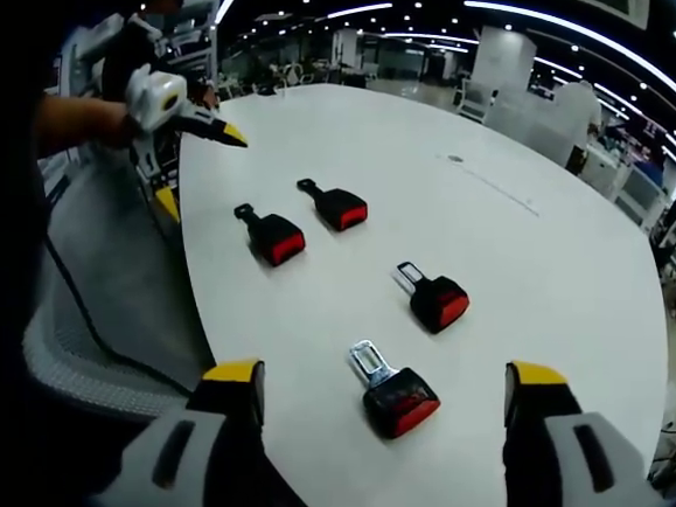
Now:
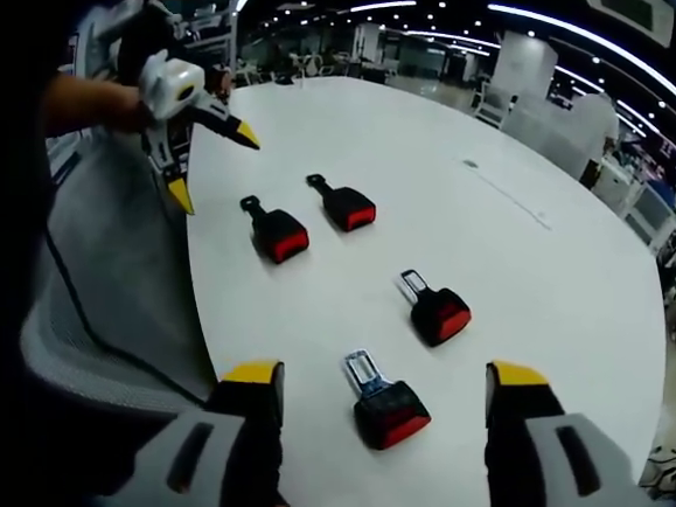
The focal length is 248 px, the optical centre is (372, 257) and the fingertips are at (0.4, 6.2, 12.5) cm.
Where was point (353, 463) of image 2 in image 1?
[364, 453]
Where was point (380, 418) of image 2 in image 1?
[390, 407]
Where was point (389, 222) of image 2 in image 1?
[381, 219]
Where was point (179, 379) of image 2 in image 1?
[187, 384]
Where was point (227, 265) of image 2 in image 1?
[225, 271]
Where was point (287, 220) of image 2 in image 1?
[282, 223]
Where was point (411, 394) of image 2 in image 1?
[419, 380]
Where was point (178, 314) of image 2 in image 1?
[179, 321]
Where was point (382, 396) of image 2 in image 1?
[389, 384]
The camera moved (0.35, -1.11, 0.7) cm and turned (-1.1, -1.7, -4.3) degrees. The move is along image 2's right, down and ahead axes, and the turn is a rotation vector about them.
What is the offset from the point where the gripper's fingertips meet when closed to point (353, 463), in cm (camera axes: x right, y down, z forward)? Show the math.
In image 1: (364, 453)
Lens distortion: too large to triangulate
Depth by eye ≈ 14.4 cm
Right of the camera ≈ -1.5 cm
Down from the camera ≈ 16.2 cm
Offset = (right, down, depth) − fingertips = (-1.5, 16.2, 14.4) − (0.4, 6.2, 12.5) = (-1.9, 10.0, 1.9) cm
Between the fingers? no
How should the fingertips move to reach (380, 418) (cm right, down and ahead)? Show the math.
In image 1: (390, 407)
Lens distortion: too large to triangulate
Depth by eye ≈ 15.2 cm
Right of the camera ≈ 0.6 cm
Down from the camera ≈ 11.7 cm
Offset = (right, down, depth) − fingertips = (0.6, 11.7, 15.2) − (0.4, 6.2, 12.5) = (0.2, 5.5, 2.7) cm
Between the fingers? no
